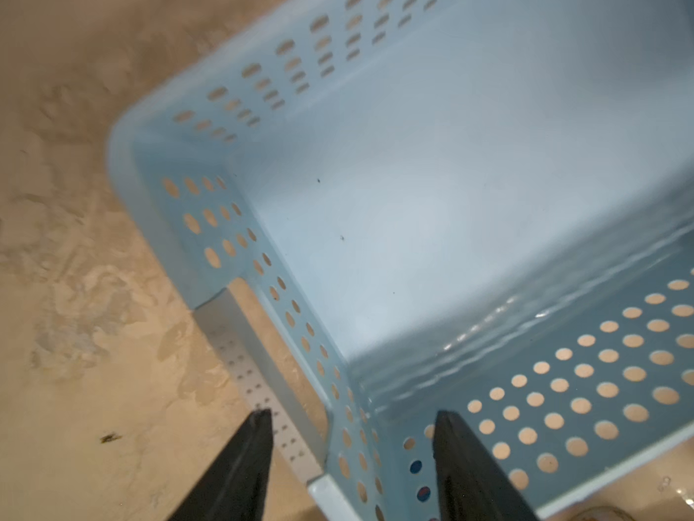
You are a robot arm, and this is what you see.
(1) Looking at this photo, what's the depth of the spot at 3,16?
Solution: 17.1 cm
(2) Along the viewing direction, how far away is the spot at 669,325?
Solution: 18.3 cm
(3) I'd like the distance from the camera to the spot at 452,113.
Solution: 18.0 cm
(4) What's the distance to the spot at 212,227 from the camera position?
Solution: 14.6 cm
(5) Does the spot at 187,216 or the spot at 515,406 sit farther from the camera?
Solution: The spot at 515,406
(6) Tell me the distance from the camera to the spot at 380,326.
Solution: 20.6 cm
